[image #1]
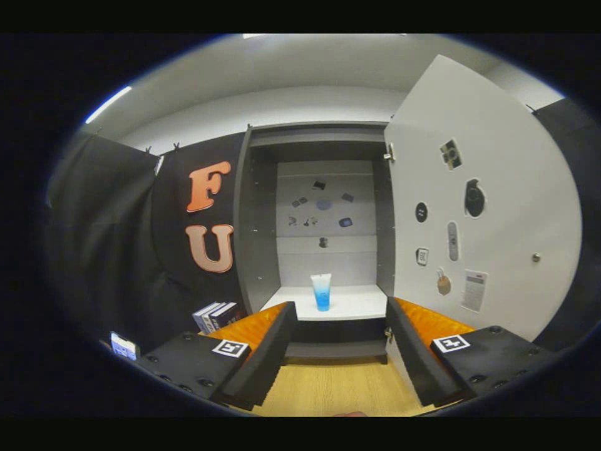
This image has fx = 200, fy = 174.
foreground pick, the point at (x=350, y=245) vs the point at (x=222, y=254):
the point at (x=350, y=245)
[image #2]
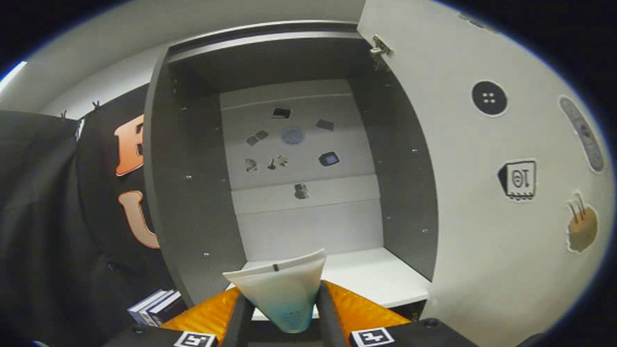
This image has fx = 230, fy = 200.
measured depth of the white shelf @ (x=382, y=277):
37.0 cm
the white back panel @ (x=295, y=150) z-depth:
58.1 cm
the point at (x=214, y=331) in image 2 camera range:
7.1 cm
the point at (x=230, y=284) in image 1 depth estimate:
85.3 cm
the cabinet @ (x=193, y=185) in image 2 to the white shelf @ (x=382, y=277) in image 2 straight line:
39.7 cm
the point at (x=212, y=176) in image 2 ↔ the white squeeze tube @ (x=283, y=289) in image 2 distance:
40.3 cm
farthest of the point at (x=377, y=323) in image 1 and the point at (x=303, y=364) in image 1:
the point at (x=377, y=323) in image 1
